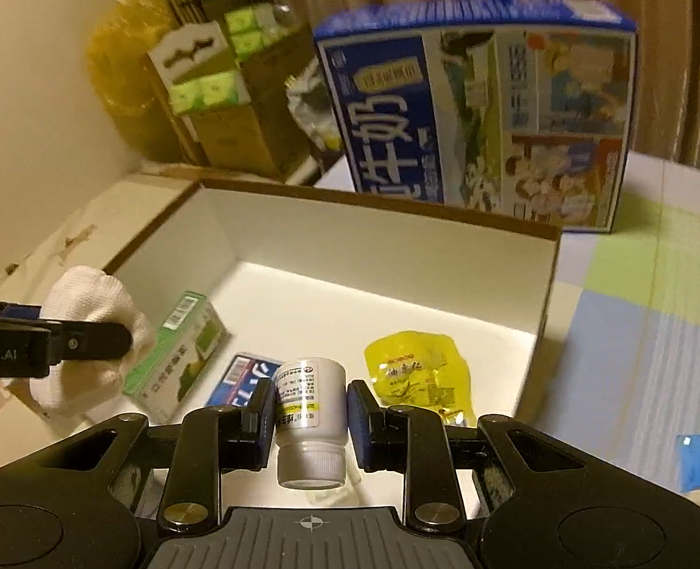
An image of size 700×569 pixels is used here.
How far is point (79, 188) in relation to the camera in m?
1.39

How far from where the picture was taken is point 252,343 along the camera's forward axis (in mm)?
400

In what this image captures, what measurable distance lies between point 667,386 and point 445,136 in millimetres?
294

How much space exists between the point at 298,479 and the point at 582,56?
0.36 m

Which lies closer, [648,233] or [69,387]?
[69,387]

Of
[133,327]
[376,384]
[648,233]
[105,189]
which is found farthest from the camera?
[105,189]

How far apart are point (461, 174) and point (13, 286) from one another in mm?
1486

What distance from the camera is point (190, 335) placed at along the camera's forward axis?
36.1cm

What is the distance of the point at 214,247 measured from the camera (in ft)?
1.48

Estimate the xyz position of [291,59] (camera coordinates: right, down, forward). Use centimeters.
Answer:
(-16.7, -68.3, 116.5)

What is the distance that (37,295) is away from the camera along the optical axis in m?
1.08

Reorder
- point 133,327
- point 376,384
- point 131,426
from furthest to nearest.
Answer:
1. point 376,384
2. point 133,327
3. point 131,426

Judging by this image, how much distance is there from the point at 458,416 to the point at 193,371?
236 mm

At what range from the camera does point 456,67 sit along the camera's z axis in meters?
0.32

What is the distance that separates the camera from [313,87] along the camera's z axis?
3.554 feet

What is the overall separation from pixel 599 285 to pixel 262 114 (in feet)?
3.29

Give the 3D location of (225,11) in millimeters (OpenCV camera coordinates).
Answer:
(-502, -1163, 1494)

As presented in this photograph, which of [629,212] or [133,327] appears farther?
[629,212]

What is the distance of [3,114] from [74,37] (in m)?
0.38

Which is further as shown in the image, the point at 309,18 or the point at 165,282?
the point at 309,18

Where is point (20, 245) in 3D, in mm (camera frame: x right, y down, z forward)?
(-1227, -149, 1252)

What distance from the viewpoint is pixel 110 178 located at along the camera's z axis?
148.8 cm

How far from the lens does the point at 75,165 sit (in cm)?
134.0
